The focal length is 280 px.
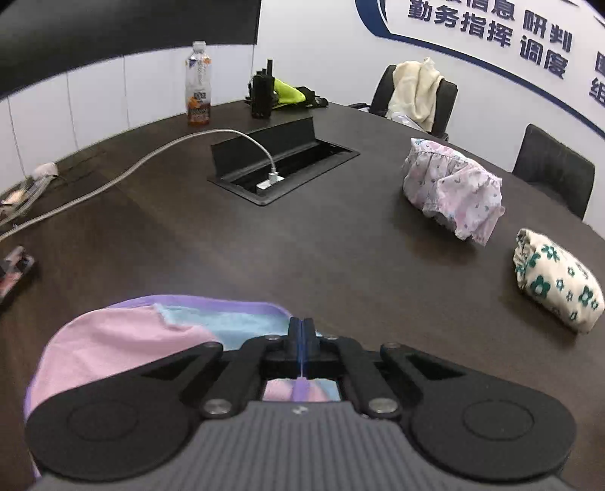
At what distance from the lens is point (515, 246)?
0.378 m

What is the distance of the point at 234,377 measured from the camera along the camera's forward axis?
0.233ft

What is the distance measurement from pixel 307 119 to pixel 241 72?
211.3 cm

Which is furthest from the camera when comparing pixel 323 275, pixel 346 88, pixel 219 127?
pixel 346 88

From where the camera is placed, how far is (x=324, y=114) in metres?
0.789

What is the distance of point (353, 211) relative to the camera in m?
0.382

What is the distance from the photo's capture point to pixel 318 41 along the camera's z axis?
7.165 ft

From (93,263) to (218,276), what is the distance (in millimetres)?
152

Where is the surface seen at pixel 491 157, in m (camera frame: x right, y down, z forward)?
(1.597, -0.827, 1.878)

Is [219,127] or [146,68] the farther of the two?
[146,68]

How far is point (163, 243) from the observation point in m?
0.293

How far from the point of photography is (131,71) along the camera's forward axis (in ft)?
4.338

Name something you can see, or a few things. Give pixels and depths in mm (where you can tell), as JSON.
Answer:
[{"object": "crumpled floral garment", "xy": [453, 188], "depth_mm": 323}, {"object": "open cable box", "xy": [280, 162]}, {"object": "bottle", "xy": [197, 85], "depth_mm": 549}]

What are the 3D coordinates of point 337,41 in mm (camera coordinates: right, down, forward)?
(341, -2037, 2099)

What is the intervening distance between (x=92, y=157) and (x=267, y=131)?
0.390 metres

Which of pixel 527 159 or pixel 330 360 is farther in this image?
pixel 527 159

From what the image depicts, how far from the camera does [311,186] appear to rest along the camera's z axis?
424 millimetres

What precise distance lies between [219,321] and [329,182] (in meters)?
0.297
